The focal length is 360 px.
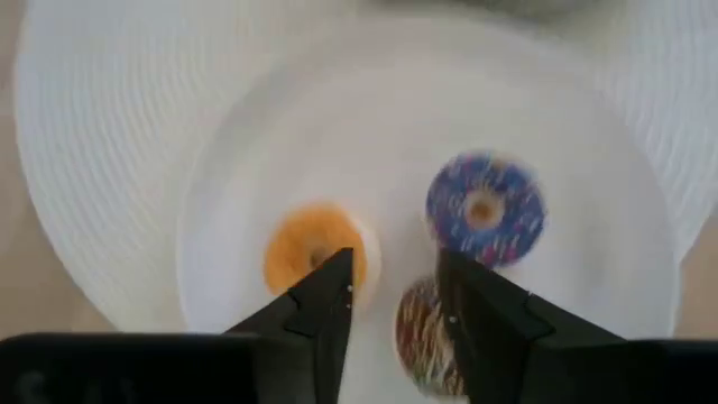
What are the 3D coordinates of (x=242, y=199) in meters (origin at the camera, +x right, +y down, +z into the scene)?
(-0.053, -0.003, 0.160)

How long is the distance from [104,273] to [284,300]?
0.450 ft

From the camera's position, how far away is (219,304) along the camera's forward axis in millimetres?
146

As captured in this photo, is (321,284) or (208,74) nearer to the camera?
(321,284)

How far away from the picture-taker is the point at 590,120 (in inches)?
6.19

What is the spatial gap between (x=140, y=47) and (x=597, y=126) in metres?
0.22

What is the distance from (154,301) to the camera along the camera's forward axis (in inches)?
6.23

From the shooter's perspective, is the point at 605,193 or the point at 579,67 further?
the point at 579,67

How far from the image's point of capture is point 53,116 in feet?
0.59

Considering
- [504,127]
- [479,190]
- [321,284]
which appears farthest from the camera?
[504,127]

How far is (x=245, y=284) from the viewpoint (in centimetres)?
15.0

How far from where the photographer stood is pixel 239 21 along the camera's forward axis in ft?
0.61

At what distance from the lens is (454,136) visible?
6.46 inches

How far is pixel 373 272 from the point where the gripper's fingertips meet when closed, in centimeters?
3.7

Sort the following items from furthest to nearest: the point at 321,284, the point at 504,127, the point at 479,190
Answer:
the point at 504,127 → the point at 479,190 → the point at 321,284

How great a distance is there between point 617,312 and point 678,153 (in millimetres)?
82

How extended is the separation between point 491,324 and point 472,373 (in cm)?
1.8

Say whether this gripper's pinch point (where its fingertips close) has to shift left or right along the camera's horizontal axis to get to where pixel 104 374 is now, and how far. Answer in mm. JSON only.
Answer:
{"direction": "left", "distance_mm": 36}

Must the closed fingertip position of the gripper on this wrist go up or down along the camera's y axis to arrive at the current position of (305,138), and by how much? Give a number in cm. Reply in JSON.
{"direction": "up", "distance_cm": 5.0}

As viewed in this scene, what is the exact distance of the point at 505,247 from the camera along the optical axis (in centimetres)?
13.7

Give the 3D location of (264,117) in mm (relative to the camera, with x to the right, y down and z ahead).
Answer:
(-44, -40, 164)

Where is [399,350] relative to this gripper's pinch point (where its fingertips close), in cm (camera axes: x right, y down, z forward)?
(0.4, 3.5, 2.5)

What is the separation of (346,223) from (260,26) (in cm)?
11.9

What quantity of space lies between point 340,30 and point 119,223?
0.14 meters

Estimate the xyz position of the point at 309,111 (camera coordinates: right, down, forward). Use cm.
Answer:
(-2.5, -4.4, 16.7)

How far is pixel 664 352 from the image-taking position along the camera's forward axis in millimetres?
38

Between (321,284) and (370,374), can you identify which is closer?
(321,284)
